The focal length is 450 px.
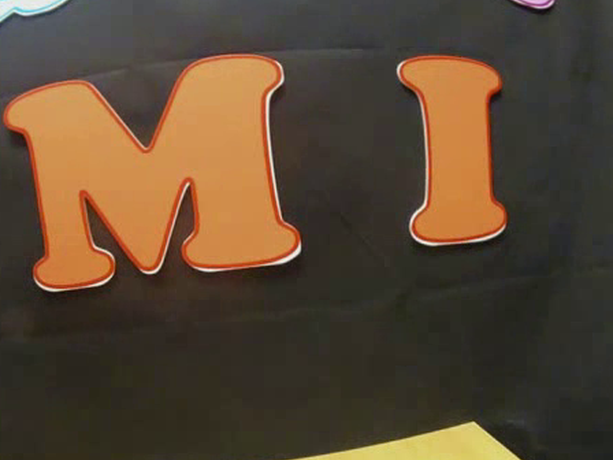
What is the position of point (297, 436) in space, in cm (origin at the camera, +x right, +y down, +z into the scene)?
(-0.6, 37.7, 64.4)

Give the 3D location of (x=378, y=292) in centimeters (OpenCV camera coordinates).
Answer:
(10.8, 10.2, 64.3)

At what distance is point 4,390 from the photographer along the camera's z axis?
1.786 feet

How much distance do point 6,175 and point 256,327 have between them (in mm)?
455

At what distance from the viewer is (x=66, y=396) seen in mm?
570

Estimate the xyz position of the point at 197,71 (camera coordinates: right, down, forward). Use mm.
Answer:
(-140, -252, 560)

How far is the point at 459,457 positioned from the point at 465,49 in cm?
76.7

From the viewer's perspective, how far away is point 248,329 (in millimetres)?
607

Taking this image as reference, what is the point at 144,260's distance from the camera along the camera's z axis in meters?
0.566

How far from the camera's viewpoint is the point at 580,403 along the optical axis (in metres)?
0.732

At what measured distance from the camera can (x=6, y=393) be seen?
0.545 meters

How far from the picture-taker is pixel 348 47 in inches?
23.94

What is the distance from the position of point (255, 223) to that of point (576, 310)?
2.131ft

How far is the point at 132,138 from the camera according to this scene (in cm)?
54.9

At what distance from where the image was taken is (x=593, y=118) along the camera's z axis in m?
0.717

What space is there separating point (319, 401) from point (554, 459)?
574mm

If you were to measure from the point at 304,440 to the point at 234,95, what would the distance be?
0.612 metres

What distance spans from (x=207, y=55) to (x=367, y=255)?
1.299 feet
